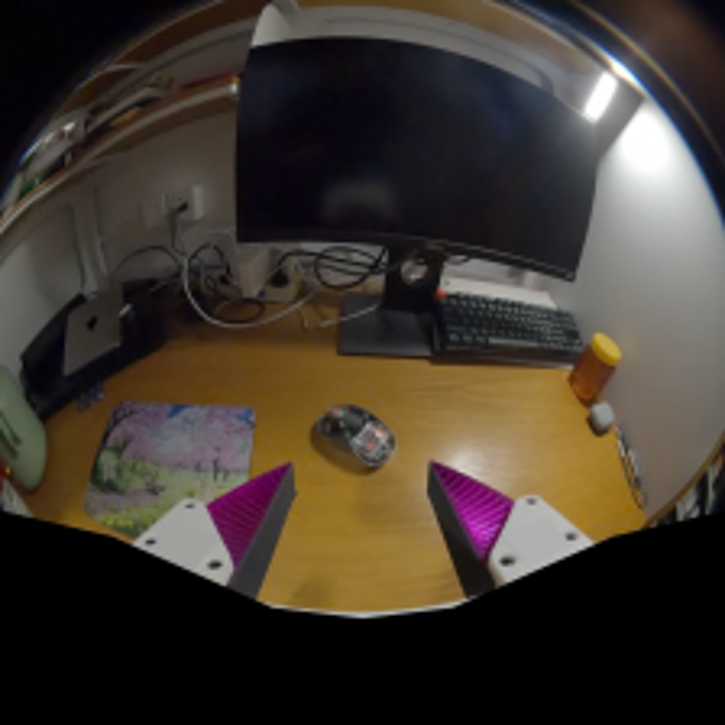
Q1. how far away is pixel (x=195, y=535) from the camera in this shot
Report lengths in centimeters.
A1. About 7.3 cm

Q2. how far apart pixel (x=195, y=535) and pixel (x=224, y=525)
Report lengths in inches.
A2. About 0.6 in

